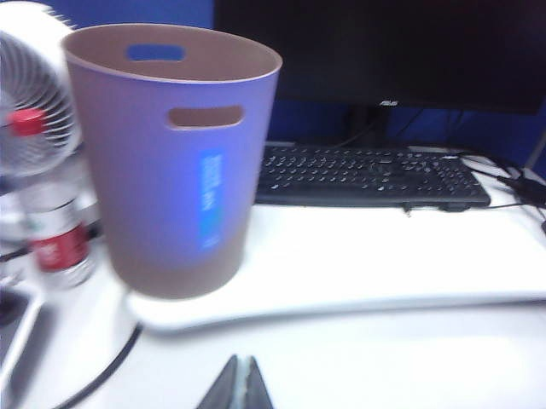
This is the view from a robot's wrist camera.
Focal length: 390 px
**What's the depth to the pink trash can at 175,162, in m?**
0.328 metres

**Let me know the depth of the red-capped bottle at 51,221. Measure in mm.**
452 millimetres

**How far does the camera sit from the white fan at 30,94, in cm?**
47.1 centimetres

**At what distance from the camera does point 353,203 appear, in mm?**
642 millimetres

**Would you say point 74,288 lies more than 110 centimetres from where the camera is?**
No

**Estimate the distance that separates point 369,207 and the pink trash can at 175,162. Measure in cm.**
40.4 centimetres

